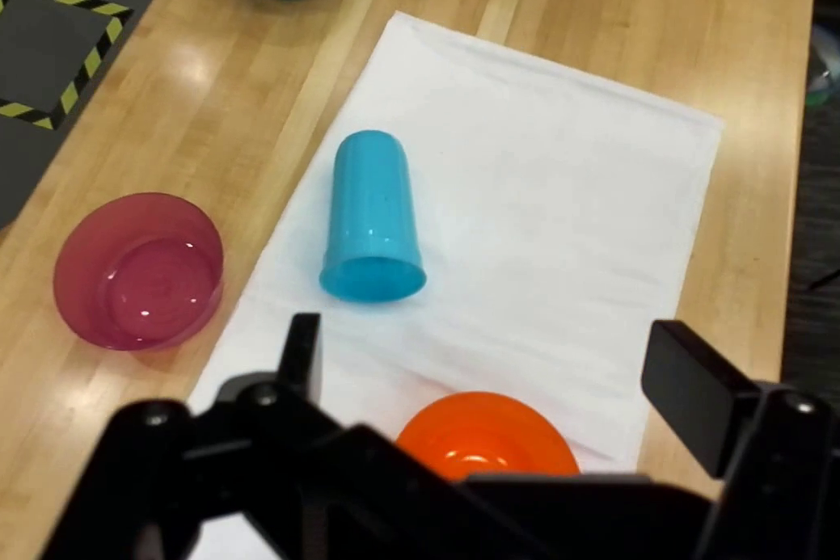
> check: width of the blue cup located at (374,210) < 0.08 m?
Yes.
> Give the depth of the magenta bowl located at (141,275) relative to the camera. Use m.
0.483 m.
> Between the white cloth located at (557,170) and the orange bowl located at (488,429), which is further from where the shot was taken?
The white cloth.
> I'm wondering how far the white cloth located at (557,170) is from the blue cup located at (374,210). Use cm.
17.9 cm.
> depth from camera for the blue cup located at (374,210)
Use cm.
41.7 cm.
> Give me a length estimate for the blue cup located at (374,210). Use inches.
5.2 in.
